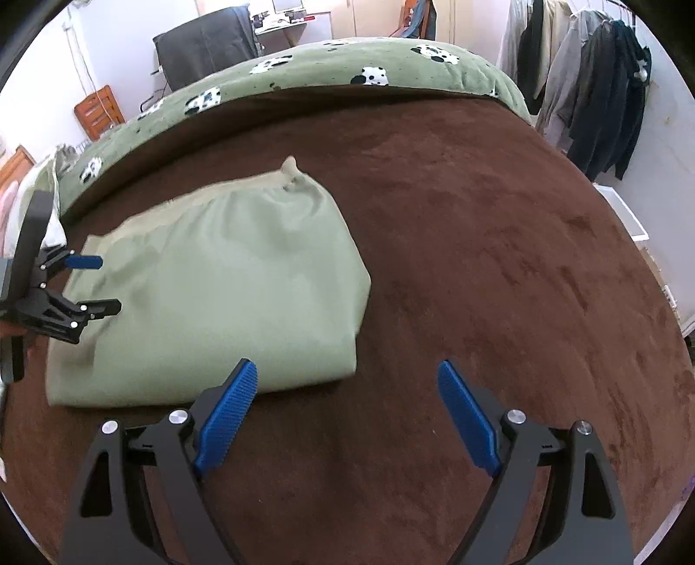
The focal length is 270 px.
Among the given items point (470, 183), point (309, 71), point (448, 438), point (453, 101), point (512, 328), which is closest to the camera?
point (448, 438)

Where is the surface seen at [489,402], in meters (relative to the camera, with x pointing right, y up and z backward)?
(0.050, -0.039, -0.077)

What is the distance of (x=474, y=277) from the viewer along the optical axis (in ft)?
0.877

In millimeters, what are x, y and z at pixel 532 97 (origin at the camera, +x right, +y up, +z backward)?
(815, 839, -725)

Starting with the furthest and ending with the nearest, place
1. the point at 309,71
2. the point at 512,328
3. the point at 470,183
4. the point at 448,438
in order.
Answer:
the point at 309,71, the point at 470,183, the point at 512,328, the point at 448,438

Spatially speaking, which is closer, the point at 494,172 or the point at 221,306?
the point at 221,306

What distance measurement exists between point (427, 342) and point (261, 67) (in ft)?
2.208

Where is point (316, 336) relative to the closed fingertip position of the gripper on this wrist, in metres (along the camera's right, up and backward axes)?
(-0.022, 0.003, -0.062)

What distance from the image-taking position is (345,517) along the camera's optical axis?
157mm

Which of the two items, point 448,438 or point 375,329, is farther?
point 375,329

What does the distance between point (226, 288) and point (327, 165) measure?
0.947 feet

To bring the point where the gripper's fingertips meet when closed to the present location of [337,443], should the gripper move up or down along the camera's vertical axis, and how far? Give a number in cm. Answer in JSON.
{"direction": "down", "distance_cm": 8.9}

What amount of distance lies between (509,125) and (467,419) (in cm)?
64.5

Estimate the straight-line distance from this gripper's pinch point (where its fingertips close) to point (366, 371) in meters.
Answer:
0.105

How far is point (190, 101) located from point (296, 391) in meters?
0.639

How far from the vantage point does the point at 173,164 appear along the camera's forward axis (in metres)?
0.489

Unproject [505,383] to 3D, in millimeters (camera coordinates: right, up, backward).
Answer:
(146, -86, -205)

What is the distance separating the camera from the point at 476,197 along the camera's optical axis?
33.4 cm

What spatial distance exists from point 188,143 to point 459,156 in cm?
57.4

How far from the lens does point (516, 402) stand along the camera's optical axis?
0.193 meters

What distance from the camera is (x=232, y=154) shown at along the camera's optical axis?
18.26 inches

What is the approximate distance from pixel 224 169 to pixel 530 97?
1.235 metres

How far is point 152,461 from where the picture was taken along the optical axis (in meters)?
0.055

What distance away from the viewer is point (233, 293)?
0.202 m

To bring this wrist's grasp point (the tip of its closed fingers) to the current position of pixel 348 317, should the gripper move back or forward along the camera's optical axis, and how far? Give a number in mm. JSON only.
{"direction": "forward", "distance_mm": 74}

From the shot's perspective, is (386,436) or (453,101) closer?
(386,436)

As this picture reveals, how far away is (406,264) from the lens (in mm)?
284
